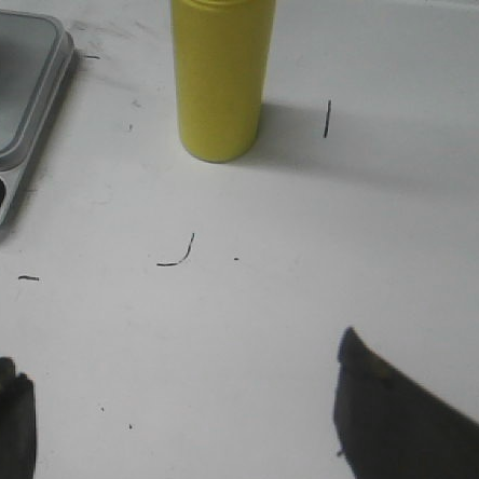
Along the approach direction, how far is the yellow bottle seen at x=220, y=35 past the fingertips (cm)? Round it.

Approximately 22 centimetres

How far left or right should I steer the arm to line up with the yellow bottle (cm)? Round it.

2 centimetres to the right

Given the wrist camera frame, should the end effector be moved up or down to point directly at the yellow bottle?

Up

